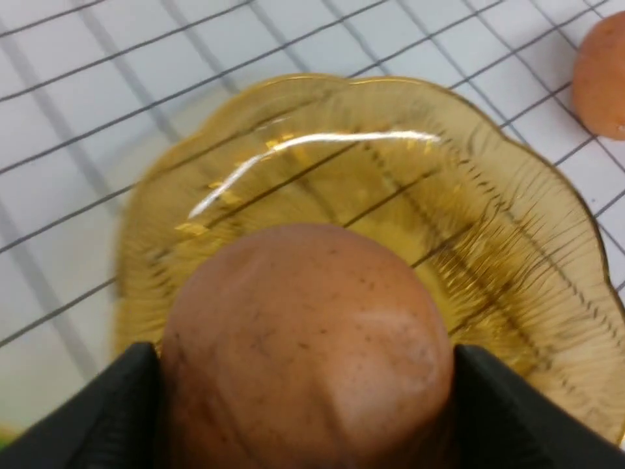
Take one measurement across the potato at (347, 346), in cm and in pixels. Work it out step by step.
True size ≈ 5.1 cm
Opposite edges: (162, 346), (450, 346)
Size in the image = 450 - 162 = 288 px
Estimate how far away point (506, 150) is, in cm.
32.7
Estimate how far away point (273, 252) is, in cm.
10.0
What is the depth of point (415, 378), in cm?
9.3
